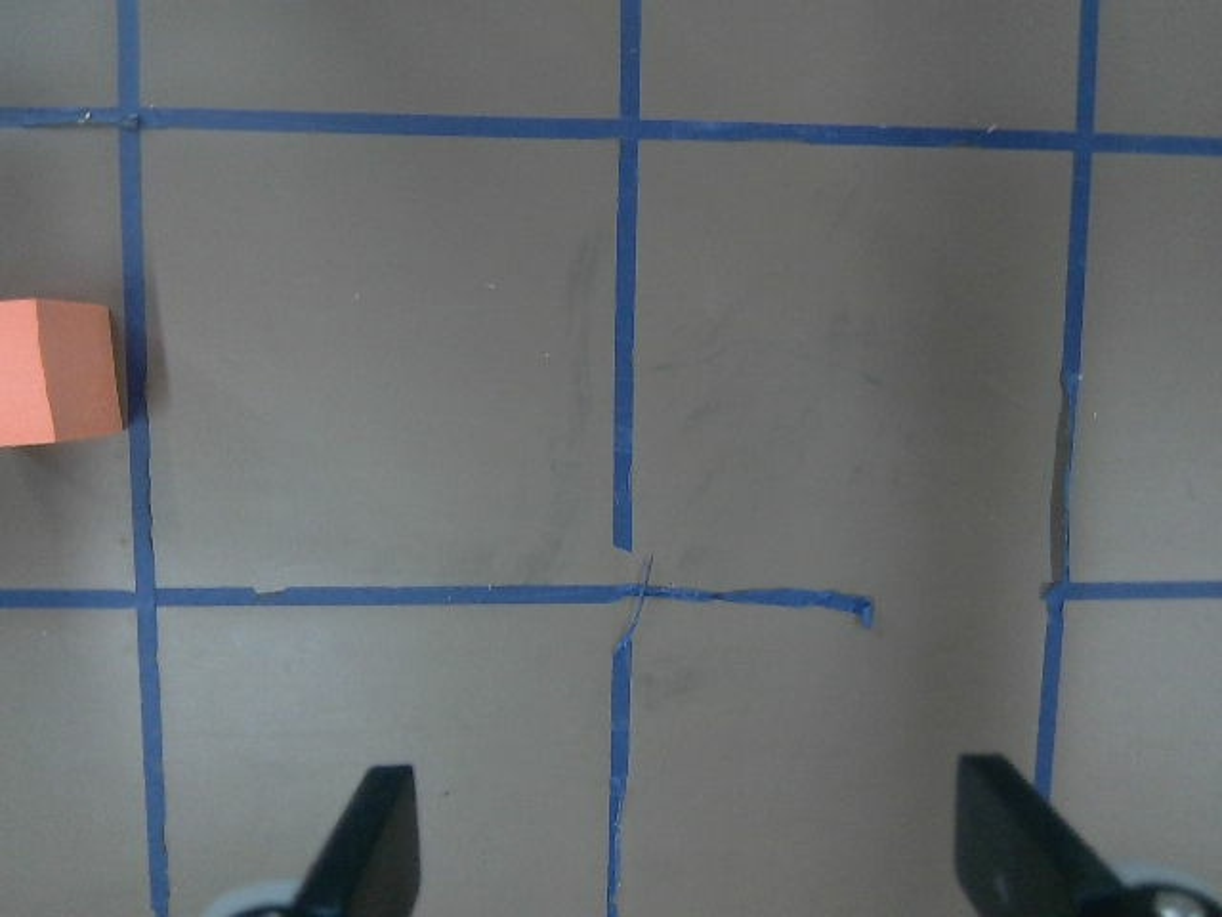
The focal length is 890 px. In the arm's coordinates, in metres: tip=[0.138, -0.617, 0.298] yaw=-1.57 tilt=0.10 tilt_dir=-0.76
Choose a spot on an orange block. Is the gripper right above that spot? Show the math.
Orange block: pixel (58, 348)
Going straight down, the gripper lands at: (603, 554)
Error right in the picture ≈ -0.243 m
Error up in the picture ≈ 0.106 m
Picture right, in the arm's axes = (cos(yaw), sin(yaw)) = (cos(-1.57), sin(-1.57)) = (0.001, -1.000)
Picture up, in the arm's axes = (-sin(yaw), cos(yaw)) = (1.000, 0.001)
Move = error right * picture right + error up * picture up = -0.243 * (0.001, -1.000) + 0.106 * (1.000, 0.001) = (0.106, 0.243) m
Target = tip + move = (0.138, -0.617) + (0.106, 0.243) = (0.244, -0.374) m
Length of the move = sqrt(0.106^2 + 0.243^2) = 0.265 m
Lined up (within 0.02 m)? 0.265 >= 0.02, so no
